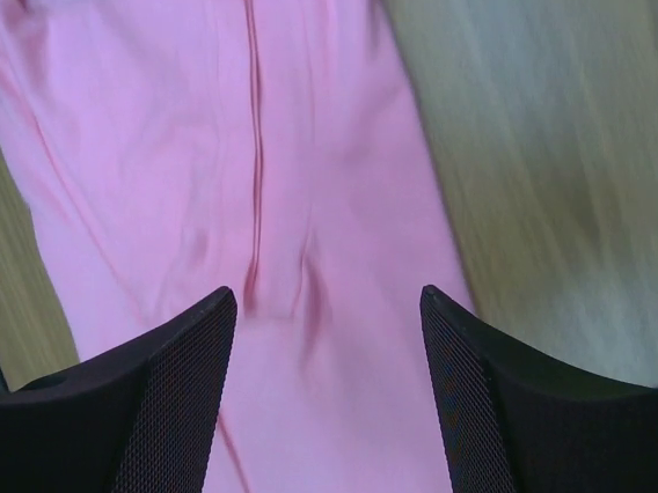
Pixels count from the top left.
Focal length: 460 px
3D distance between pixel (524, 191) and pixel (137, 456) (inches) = 6
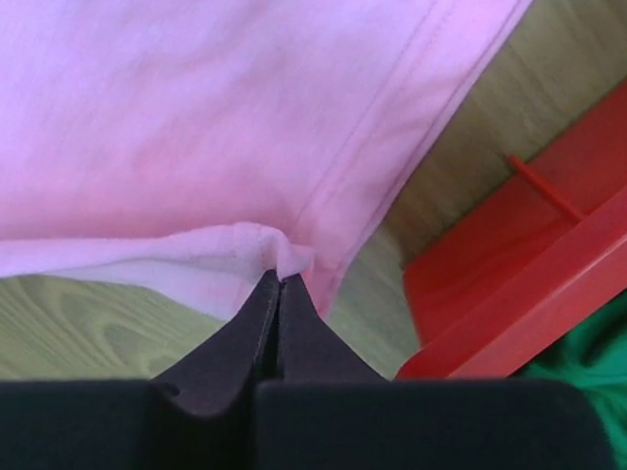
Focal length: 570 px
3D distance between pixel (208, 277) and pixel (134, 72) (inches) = 3
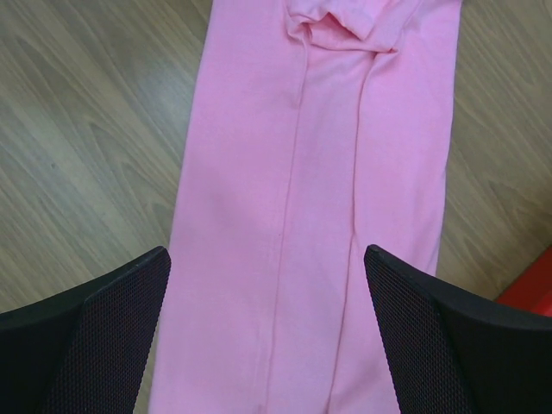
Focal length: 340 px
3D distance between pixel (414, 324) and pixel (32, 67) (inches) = 14
